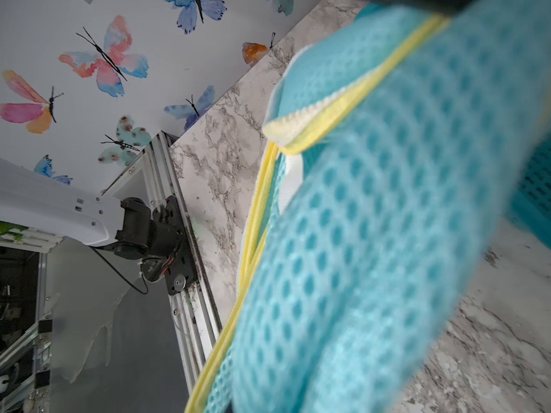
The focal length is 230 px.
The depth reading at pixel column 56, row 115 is 49cm.
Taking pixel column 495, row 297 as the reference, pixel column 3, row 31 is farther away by 12cm.
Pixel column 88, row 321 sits 55cm from the camera.
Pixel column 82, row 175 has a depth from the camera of 61cm.
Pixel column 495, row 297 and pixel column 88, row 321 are 77cm apart.
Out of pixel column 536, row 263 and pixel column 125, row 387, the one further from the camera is pixel column 125, row 387.
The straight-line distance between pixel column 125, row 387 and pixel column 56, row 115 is 55cm.
